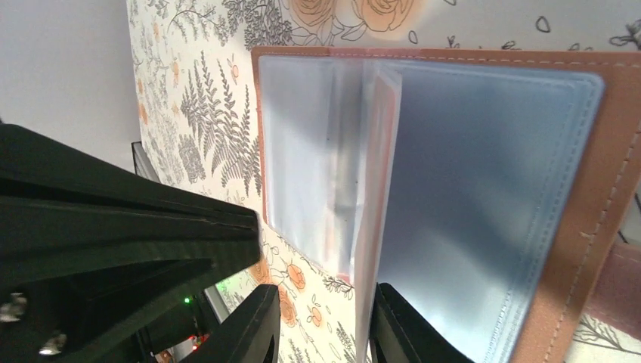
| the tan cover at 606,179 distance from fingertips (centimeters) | 7.5 |
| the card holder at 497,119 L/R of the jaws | right |
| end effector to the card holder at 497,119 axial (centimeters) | 1.4 |
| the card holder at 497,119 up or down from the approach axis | up |
